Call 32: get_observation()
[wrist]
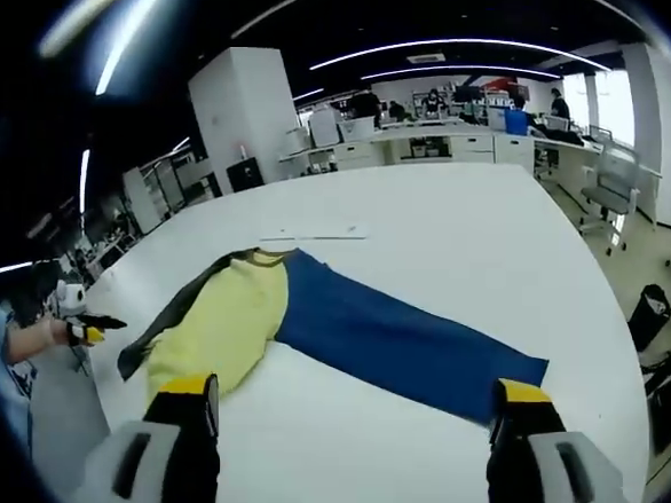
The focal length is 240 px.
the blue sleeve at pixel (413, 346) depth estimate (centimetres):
23.6
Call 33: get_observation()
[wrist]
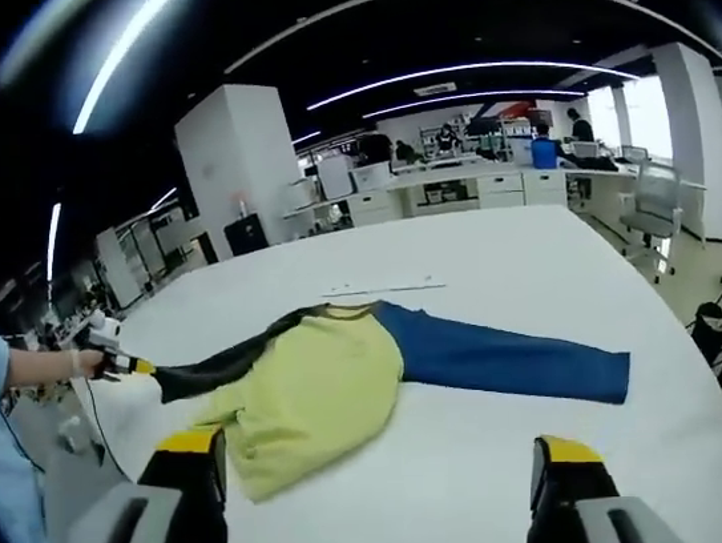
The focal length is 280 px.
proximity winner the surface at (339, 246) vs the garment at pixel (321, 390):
garment at pixel (321, 390)
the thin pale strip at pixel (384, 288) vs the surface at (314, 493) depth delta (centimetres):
39.5
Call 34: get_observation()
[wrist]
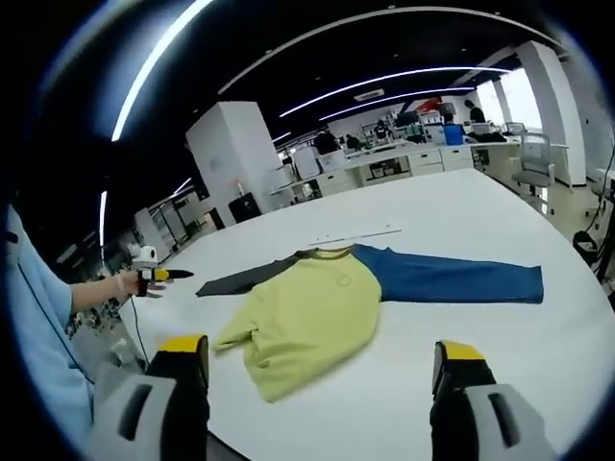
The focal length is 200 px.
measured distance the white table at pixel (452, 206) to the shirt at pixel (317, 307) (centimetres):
51.0
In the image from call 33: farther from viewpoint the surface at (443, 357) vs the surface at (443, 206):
surface at (443, 206)
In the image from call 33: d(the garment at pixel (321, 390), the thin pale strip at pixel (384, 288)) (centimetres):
30.5
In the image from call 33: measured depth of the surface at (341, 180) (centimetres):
251.6
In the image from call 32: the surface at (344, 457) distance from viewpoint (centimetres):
15.4
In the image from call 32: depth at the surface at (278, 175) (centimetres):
287.8
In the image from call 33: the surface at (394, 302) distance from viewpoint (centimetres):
55.0
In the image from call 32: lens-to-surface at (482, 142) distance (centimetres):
167.1
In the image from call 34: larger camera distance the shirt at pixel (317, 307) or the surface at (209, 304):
surface at (209, 304)
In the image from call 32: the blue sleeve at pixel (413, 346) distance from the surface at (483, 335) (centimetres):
8.1
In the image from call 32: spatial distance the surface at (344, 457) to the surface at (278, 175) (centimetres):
303.4
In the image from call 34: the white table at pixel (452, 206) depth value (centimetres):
52.9
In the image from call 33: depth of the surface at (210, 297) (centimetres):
97.3
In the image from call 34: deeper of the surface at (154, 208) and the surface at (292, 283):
surface at (154, 208)
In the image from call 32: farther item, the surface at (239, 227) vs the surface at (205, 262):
surface at (239, 227)
